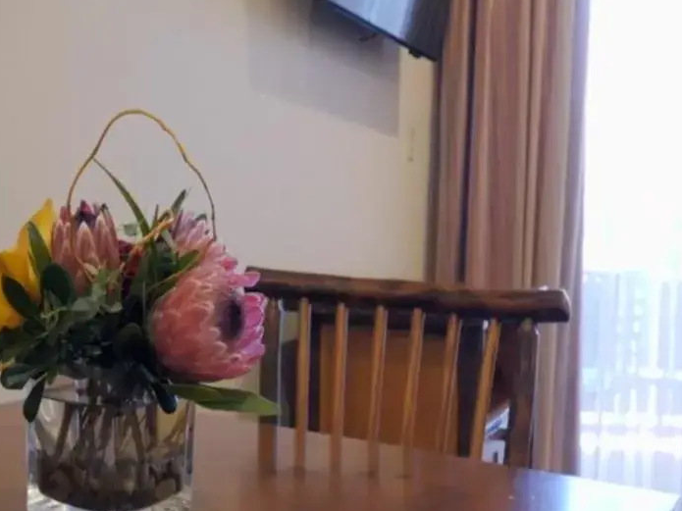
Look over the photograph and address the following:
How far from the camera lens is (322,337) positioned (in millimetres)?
2366

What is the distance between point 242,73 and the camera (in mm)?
2087

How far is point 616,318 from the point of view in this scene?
11.2 ft

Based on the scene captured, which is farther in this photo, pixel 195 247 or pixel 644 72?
pixel 644 72

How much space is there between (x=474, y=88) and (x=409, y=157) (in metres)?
0.32

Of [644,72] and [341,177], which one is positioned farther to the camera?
[644,72]

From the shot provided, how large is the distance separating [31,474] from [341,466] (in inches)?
14.5

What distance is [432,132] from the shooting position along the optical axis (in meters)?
3.39

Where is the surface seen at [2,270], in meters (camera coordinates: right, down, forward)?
(-0.24, 0.01, 0.69)

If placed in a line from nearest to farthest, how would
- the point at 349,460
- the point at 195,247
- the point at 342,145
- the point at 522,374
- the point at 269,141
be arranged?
1. the point at 195,247
2. the point at 349,460
3. the point at 522,374
4. the point at 269,141
5. the point at 342,145

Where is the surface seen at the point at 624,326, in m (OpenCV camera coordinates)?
(0.94, 0.24, 3.42)

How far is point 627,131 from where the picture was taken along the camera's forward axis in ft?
11.2

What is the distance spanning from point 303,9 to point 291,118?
10.5 inches

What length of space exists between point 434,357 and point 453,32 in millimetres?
1368

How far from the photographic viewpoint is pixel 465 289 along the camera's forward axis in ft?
4.51

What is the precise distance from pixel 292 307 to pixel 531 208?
1.86 metres

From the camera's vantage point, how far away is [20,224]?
1.45 metres

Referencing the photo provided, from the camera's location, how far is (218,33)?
6.52 ft

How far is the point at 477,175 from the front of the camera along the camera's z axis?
326 centimetres

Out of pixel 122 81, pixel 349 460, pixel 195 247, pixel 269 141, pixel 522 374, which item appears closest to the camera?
pixel 195 247

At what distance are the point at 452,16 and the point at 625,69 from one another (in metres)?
0.60

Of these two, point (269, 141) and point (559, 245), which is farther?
point (559, 245)

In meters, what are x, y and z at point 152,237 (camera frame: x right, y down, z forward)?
(-0.14, -0.01, 0.73)
